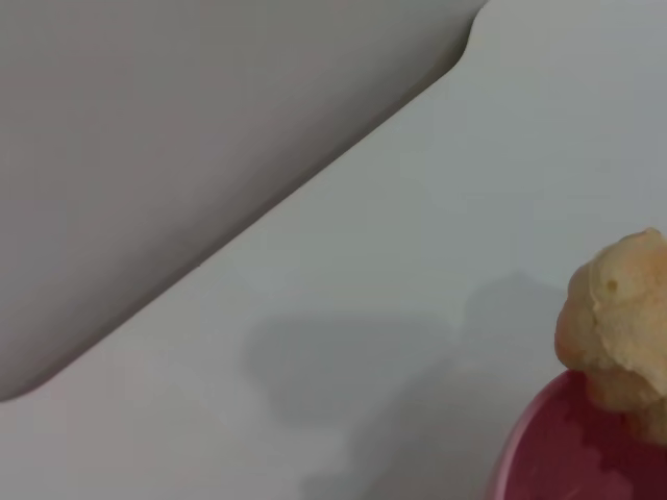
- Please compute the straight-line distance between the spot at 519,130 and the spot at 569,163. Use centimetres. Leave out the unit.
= 3.4
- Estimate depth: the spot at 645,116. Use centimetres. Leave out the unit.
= 35.4
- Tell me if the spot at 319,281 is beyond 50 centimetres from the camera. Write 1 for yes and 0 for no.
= 0
